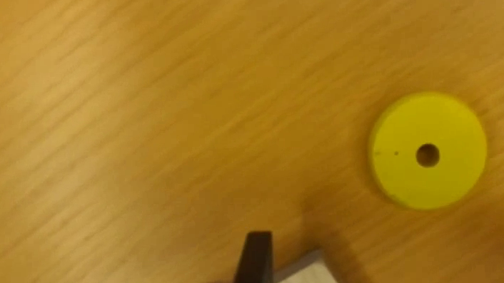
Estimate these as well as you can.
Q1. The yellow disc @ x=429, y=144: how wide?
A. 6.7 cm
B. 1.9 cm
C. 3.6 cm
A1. C

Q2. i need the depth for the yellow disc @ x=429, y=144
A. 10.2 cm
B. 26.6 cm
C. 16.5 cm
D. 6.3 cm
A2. C

